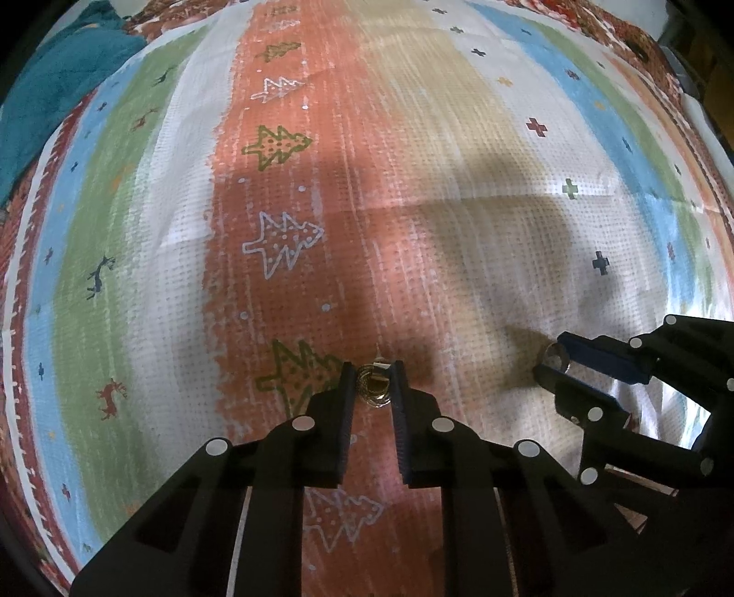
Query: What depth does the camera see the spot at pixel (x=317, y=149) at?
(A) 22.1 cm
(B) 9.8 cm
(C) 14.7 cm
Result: C
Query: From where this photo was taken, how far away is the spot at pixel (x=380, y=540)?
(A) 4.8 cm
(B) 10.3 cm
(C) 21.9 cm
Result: B
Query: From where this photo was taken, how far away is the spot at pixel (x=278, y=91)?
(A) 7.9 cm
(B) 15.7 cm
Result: B
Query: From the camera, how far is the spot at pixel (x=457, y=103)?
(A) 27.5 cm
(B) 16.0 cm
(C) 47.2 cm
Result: B
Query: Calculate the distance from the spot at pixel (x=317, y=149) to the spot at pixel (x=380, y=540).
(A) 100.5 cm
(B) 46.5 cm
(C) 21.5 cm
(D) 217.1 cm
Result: C
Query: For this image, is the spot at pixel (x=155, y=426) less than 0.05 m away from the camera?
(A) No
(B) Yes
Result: A
